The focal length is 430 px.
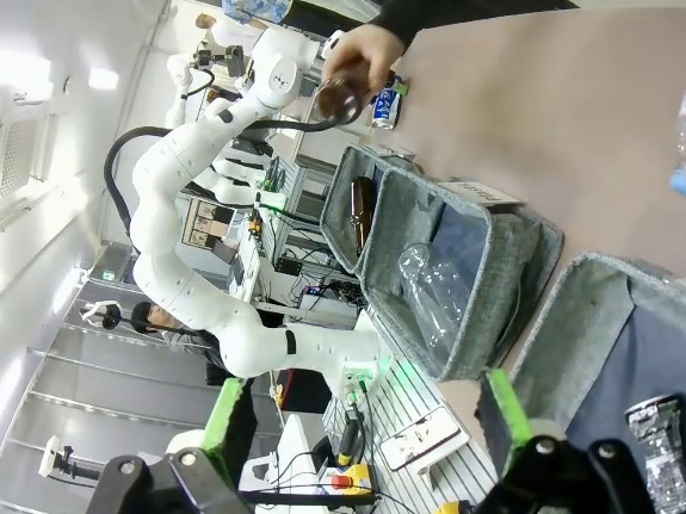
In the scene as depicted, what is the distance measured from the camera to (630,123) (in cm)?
38.4

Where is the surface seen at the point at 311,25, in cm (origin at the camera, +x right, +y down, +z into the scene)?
(-31.6, -225.4, 377.6)

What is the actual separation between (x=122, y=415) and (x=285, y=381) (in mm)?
1859

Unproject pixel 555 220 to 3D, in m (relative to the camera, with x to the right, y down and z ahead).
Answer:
(0.256, -0.045, 0.475)

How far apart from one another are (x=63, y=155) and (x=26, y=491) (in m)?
2.610

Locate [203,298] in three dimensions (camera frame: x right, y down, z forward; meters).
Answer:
(-0.295, 0.088, 0.876)

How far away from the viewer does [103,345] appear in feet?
12.223

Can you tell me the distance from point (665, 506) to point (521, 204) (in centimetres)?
40.4

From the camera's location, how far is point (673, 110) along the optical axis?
12.99 inches

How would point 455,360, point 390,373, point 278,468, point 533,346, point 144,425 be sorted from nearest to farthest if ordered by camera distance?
point 533,346
point 455,360
point 390,373
point 278,468
point 144,425

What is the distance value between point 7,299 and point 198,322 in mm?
2604

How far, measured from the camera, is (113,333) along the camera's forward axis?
3.962 metres

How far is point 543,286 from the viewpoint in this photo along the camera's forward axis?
470 millimetres

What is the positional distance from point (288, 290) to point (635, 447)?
2255 millimetres

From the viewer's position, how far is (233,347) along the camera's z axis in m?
0.936

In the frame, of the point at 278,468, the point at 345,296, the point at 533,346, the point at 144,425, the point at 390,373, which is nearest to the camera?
the point at 533,346

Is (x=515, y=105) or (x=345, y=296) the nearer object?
(x=515, y=105)

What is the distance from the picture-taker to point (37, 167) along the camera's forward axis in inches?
100.17

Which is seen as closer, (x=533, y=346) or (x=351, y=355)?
(x=533, y=346)

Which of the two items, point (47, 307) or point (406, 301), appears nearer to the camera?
point (406, 301)

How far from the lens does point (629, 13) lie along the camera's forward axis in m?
0.384

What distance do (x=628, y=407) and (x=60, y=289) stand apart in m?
4.442

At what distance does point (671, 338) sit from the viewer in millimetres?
299
